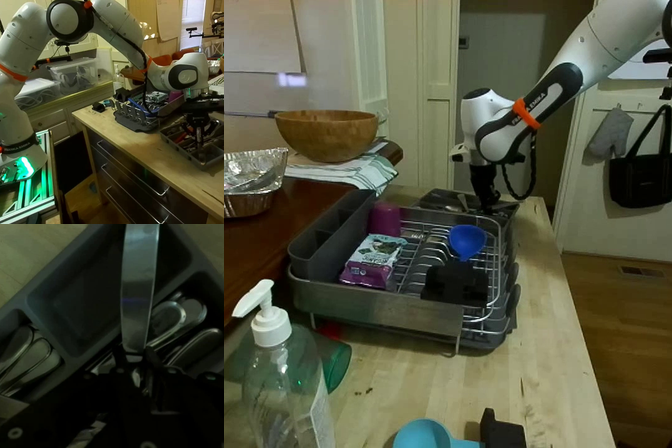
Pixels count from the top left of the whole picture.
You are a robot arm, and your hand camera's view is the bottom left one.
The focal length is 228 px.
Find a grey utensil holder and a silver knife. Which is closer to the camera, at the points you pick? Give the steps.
Grey utensil holder: at (71, 365), depth ≈ 17.4 cm
Silver knife: at (139, 286), depth ≈ 12.9 cm
Comparison: 12.9 < 17.4
Closer to the camera: silver knife
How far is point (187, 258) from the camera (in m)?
0.16
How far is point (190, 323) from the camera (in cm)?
17.4
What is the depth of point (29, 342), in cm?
20.9
